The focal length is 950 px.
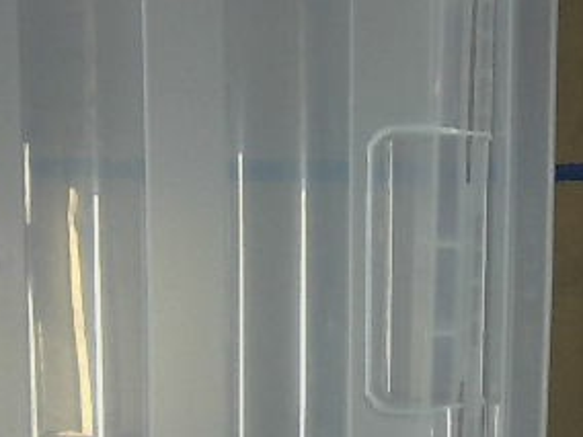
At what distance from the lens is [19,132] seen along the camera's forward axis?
38.5 centimetres

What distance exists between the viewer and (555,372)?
456mm

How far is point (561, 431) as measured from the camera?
0.459 meters

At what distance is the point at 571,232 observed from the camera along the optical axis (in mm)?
447
